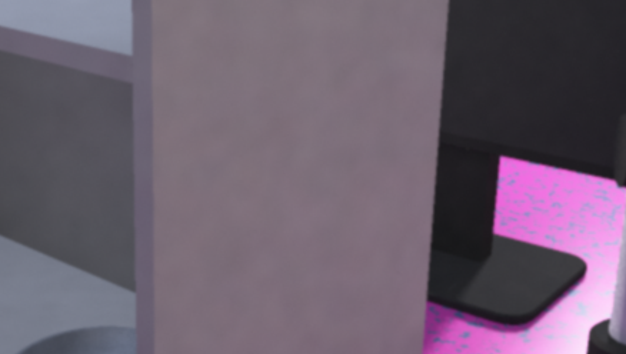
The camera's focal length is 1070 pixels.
Give me the range from the camera to pixel column 328, row 339.
a. 247.8 centimeters
b. 126.9 centimeters
c. 64.9 centimeters
d. 484.2 centimeters
c. 64.9 centimeters
What margin of depth does pixel column 529, row 132 have over pixel column 165, row 311?
a. 43.5 centimeters
b. 84.0 centimeters
a. 43.5 centimeters
camera to pixel column 362, row 286 distance pls
a. 36.3 centimeters
b. 66.7 centimeters
b. 66.7 centimeters
Work out which of pixel column 613, row 344 and pixel column 72, row 213 is closer to the camera.
a. pixel column 613, row 344
b. pixel column 72, row 213
a. pixel column 613, row 344
Along the viewing direction, how far away is pixel column 540, row 269?
a. 151.9 centimeters
b. 102.4 centimeters
c. 69.1 centimeters
d. 225.2 centimeters
b. 102.4 centimeters
Taking depth into account, what's the distance between pixel column 613, row 344 and pixel column 529, row 132?
a. 21.2 centimeters
b. 12.0 centimeters
a. 21.2 centimeters
Straight-line distance, pixel column 72, row 213 to pixel column 328, row 339?
a. 10.0 centimeters
b. 15.8 centimeters
c. 38.8 centimeters
d. 24.7 centimeters
c. 38.8 centimeters
